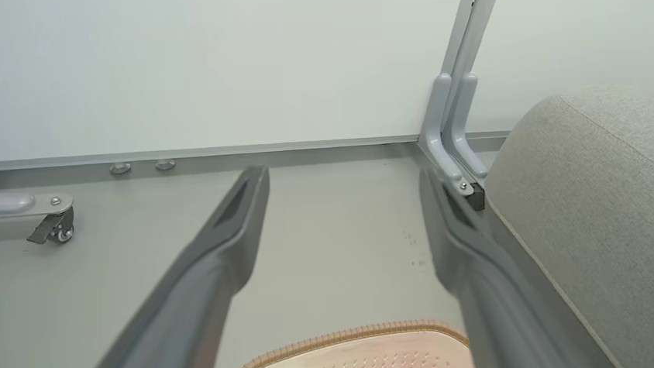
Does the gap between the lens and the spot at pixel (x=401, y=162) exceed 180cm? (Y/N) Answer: N
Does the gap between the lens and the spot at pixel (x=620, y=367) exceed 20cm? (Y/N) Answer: Y
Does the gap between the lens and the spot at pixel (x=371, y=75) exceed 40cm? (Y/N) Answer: Y
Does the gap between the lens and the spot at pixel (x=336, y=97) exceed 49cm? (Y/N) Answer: Y
